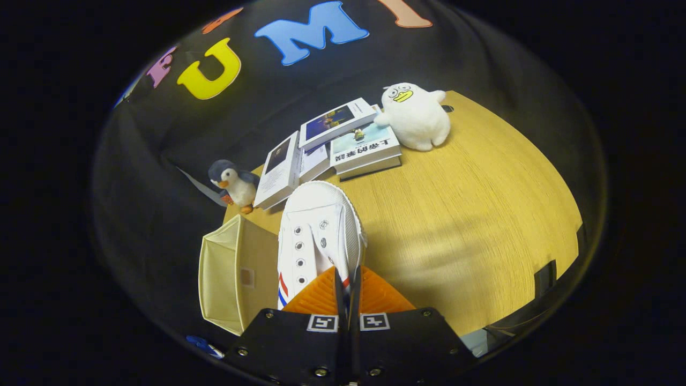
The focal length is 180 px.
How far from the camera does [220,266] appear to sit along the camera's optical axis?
0.329 m

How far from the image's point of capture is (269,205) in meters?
0.467

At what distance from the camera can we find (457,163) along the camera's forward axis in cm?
33.5

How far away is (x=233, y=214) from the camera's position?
25.57 inches

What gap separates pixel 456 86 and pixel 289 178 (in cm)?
81.5

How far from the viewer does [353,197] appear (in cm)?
41.8

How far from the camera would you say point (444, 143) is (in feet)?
1.247

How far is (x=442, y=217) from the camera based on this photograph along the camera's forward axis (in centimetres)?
29.7

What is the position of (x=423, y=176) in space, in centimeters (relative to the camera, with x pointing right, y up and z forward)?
(16.7, 5.9, 36.1)

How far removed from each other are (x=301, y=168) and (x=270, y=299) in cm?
38.4

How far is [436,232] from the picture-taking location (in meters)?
0.289

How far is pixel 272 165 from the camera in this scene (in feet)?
1.730

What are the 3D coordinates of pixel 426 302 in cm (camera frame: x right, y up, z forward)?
(13.7, -20.4, 23.4)

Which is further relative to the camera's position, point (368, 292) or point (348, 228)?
point (348, 228)

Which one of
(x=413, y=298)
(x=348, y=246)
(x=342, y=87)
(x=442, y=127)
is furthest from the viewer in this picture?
(x=342, y=87)

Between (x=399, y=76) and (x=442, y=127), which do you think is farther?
(x=399, y=76)

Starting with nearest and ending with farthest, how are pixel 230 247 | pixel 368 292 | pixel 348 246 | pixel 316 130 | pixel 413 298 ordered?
pixel 368 292
pixel 348 246
pixel 413 298
pixel 230 247
pixel 316 130

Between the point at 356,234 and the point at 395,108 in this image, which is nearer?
the point at 356,234

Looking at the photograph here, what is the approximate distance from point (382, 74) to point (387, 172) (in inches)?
19.79

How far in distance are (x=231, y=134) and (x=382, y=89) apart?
72.6 centimetres

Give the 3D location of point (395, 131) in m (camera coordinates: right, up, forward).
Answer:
(0.113, 0.188, 0.382)

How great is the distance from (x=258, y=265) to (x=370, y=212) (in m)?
0.257

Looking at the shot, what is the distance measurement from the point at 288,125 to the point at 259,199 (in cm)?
44.3
